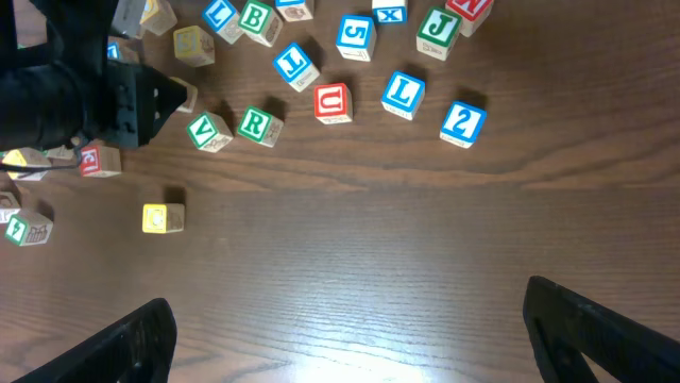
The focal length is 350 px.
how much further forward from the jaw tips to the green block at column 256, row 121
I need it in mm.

Close to 264 mm.

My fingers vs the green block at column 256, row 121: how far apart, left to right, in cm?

Estimate: 8.0 cm left.

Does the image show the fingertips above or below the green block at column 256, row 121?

The fingertips appear below the green block at column 256, row 121 in the image.

